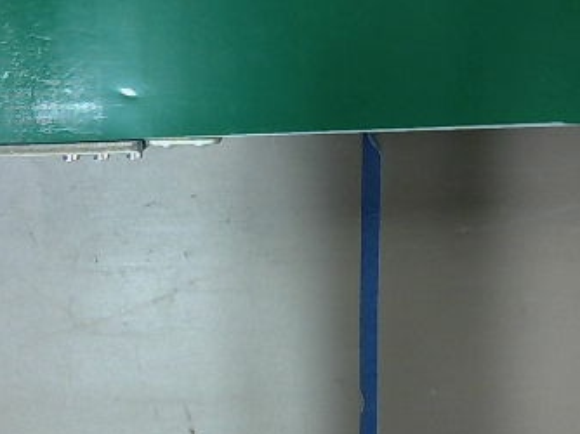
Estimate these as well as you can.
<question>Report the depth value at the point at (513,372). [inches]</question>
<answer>18.4 inches</answer>
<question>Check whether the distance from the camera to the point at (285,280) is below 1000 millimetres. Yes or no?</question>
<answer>yes</answer>
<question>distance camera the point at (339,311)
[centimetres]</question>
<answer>45.6 centimetres</answer>
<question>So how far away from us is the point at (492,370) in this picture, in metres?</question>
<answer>0.466 metres</answer>
